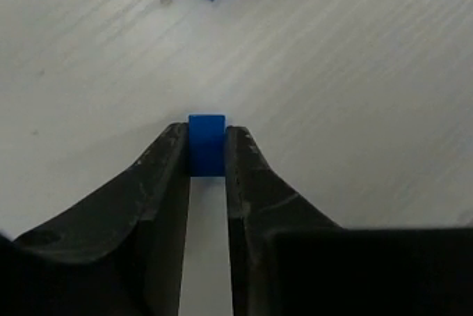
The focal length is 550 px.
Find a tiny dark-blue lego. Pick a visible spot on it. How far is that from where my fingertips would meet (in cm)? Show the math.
Where the fingertips would meet: at (215, 138), depth ≈ 14.9 cm
Tiny dark-blue lego: at (207, 145), depth ≈ 14.6 cm
Forward = object depth − fingertip depth = 14.6 − 14.9 = -0.3 cm
Right of the fingertips ≈ -0.2 cm
Down from the fingertips ≈ 0.2 cm
Straight-line distance = √(forward² + right² + down²) = √((-0.3)² + (-0.2)² + 0.2²) = 0.4 cm
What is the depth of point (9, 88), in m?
0.157
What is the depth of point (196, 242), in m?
0.154
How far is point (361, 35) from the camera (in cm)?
16.0
